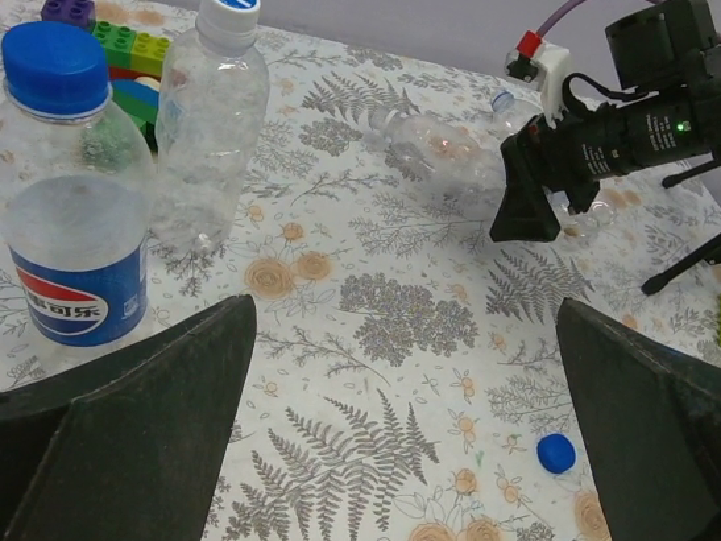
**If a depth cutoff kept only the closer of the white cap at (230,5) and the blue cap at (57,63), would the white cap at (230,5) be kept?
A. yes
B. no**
B

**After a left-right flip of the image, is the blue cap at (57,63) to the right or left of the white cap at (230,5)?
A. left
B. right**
B

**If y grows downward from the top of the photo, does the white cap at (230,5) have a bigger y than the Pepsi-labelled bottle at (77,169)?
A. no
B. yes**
A

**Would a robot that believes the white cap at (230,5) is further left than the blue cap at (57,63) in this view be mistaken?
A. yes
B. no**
A

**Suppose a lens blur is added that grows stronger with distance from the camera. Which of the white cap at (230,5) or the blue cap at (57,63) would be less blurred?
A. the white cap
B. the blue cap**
B

